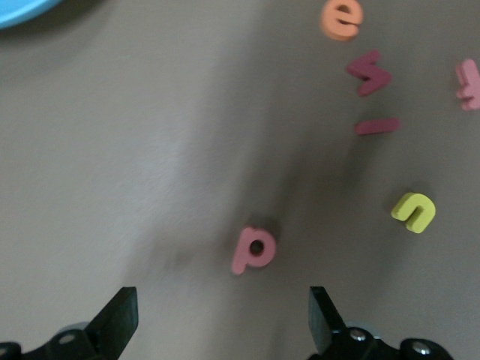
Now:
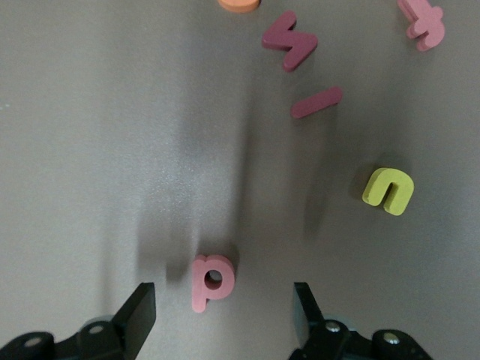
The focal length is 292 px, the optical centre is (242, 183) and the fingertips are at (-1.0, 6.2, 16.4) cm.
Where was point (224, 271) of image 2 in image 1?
[267, 243]
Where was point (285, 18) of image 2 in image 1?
[371, 54]
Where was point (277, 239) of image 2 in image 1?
[316, 229]
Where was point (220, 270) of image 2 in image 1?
[264, 242]
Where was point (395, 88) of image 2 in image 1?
[438, 132]
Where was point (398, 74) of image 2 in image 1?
[443, 123]
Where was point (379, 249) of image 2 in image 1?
[395, 257]
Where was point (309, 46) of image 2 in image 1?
[382, 82]
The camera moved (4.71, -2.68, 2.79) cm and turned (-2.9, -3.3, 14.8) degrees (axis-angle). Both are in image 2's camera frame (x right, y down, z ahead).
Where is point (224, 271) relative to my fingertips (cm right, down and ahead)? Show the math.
Match in image 1: (267, 243)
Lens distortion: small
Without the rotation = (267, 243) rotated by (2.9, 3.3, -14.8) degrees = (296, 218)
Parallax in x = 296 - 224 = 72 px
Pixels from centre = 296 - 242 = 54 px
Depth = (focal length * move right - pixels from centre * move ahead) / parallax = (292 * 4.71 - 54 * 2.79) / 72 = (1375.32 - 150.66) / 72 = 1224.66 / 72 = 17.0 cm
Right of the camera = (x - centre x) * depth / focal length = (224 - 242) * 17.0 / 292 = -1.0 cm
Down from the camera = (y - centre y) * depth / focal length = (271 - 183) * 17.0 / 292 = 5.1 cm
Offset = (right, down, depth) - fingertips = (-1.0, 5.1, 17.0) - (-1.0, 6.2, 16.4) = (0.0, -1.1, 0.6) cm
Between the fingers? maybe
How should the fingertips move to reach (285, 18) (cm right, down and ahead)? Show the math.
Match in image 1: (371, 54)
Lens distortion: small
Without the rotation = (371, 54) rotated by (2.9, 3.3, -14.8) degrees = (354, 0)
Parallax in x = 354 - 285 = 69 px
Pixels from centre = 354 - 242 = 112 px
Depth = (focal length * move right - pixels from centre * move ahead) / parallax = (292 * 4.71 - 112 * 2.79) / 69 = (1375.32 - 312.48) / 69 = 1062.84 / 69 = 15.4 cm
Right of the camera = (x - centre x) * depth / focal length = (285 - 242) * 15.4 / 292 = 2.3 cm
Down from the camera = (y - centre y) * depth / focal length = (18 - 183) * 15.4 / 292 = -8.7 cm
Offset = (right, down, depth) - fingertips = (2.3, -8.7, 15.4) - (-1.0, 6.2, 16.4) = (3.3, -14.9, -1.0) cm
Between the fingers? no
